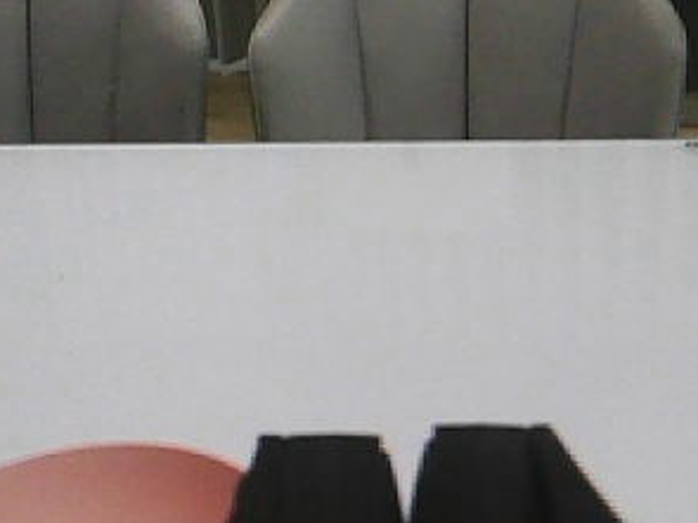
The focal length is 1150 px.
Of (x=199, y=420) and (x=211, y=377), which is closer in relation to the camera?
(x=199, y=420)

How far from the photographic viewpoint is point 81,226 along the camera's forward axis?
31.02 inches

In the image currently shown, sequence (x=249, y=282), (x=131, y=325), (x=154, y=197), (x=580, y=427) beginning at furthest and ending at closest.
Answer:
(x=154, y=197) > (x=249, y=282) > (x=131, y=325) > (x=580, y=427)

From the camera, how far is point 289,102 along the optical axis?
1.22m

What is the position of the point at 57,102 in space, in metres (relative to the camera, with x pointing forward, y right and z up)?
(1.345, -0.335, 0.183)

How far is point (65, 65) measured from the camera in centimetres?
132.9

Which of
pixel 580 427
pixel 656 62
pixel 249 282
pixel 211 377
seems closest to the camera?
pixel 580 427

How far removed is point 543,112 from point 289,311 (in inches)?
26.76

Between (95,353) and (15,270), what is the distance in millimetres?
133

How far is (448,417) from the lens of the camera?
1.773 feet

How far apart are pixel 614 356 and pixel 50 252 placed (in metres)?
0.36

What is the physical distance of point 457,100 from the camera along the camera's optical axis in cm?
128.8

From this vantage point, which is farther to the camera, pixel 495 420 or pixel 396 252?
pixel 396 252

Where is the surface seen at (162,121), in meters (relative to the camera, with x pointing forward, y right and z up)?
(1.263, -0.203, 0.152)

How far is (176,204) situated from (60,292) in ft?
0.48

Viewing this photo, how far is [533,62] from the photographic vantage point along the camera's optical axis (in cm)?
124.8

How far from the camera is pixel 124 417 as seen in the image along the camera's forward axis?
21.85 inches

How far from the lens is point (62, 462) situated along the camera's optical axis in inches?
16.64

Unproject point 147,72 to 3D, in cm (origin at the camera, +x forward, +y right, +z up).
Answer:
(126.3, -21.9, 20.6)

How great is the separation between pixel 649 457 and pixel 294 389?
17.3cm

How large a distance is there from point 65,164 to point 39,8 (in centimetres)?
48.6

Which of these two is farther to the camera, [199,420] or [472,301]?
[472,301]

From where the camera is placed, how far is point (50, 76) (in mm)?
1340
